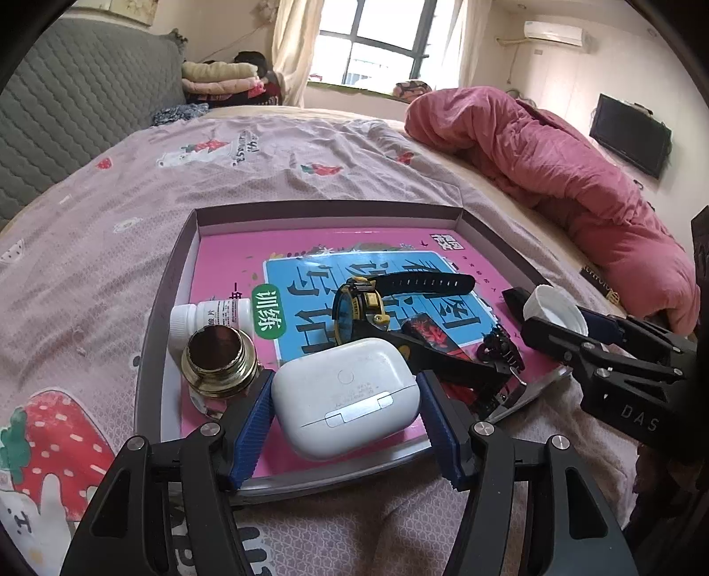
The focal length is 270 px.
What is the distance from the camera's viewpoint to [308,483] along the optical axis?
3.08 inches

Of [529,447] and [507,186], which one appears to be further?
[507,186]

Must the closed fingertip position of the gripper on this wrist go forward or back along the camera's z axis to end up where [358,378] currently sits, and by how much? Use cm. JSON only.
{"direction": "back", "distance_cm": 2.6}

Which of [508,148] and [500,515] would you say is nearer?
[500,515]

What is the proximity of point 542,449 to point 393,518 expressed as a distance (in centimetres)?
7.9

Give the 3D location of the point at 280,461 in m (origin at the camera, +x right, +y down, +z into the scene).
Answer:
(-0.032, 0.072, 0.108)

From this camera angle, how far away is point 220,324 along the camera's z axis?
0.128 m

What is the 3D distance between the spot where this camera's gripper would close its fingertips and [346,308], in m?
0.035

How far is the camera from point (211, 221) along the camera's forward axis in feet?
0.728

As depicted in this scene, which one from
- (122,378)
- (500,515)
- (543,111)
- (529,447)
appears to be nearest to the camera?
(500,515)

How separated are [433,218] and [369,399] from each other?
26.4cm

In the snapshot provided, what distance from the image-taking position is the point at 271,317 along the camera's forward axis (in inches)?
6.76

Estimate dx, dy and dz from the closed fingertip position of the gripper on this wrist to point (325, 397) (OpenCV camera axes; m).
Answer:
(-0.009, 0.000, -0.033)

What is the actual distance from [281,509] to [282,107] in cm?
174.8

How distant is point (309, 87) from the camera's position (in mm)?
2085

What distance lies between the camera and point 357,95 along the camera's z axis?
88.59 inches

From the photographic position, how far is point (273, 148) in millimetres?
458

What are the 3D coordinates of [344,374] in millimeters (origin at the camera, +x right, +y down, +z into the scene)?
(-2, 27, 105)

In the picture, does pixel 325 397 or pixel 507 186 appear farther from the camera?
pixel 507 186

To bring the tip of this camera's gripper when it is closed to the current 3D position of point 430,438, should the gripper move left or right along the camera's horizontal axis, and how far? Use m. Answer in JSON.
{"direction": "right", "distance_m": 0.030}

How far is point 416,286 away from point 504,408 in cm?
11.2

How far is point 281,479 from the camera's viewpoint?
0.265ft

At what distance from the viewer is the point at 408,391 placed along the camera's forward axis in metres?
0.104

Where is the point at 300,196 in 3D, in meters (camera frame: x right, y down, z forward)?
(-0.064, -0.138, 0.327)

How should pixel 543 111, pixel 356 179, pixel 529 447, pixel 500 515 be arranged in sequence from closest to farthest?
pixel 500 515 → pixel 529 447 → pixel 356 179 → pixel 543 111

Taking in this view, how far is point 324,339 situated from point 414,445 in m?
0.086

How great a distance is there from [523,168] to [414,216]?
53.8 cm
